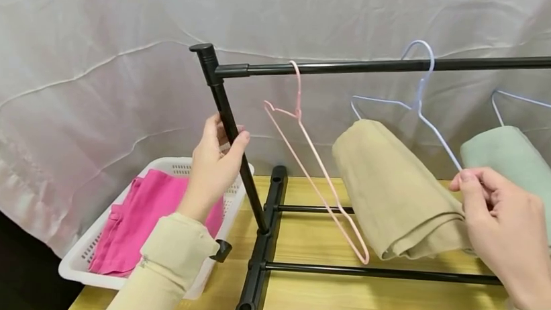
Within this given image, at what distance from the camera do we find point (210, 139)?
44.9 centimetres

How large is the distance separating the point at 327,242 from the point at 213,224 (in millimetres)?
253

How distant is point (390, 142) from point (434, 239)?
176 millimetres

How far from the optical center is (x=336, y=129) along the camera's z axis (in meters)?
0.736

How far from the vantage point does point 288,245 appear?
2.272 ft

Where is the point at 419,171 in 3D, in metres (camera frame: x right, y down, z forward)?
(0.207, 0.027, 0.452)

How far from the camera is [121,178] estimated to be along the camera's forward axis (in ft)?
2.476

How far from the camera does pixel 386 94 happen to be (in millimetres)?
644

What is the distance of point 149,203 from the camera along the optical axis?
2.323 feet

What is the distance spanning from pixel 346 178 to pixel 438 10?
0.345 m

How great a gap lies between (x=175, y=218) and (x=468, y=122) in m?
0.610

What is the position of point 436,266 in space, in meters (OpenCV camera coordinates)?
(0.303, 0.229, 0.605)

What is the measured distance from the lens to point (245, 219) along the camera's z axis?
777 millimetres

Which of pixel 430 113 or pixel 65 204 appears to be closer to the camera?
pixel 65 204

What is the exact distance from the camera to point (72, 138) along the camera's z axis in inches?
23.30

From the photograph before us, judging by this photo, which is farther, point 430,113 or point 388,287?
point 430,113

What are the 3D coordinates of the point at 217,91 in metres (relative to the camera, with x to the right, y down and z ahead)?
(-0.081, -0.099, 0.450)

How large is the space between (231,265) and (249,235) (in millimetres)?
88

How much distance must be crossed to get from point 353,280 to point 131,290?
402 millimetres

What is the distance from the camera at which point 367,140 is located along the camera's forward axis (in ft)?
1.763
